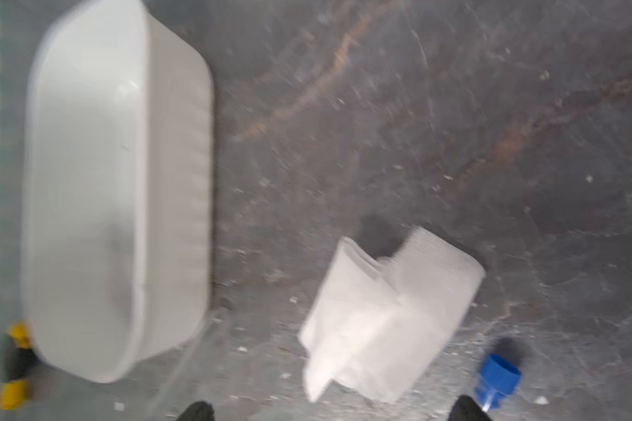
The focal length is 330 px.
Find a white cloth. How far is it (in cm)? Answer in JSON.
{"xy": [390, 307], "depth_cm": 17.8}
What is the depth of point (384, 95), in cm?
19.5
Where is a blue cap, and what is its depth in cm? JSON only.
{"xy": [498, 378], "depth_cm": 14.9}
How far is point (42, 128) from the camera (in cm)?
28.3
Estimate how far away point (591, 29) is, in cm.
14.7
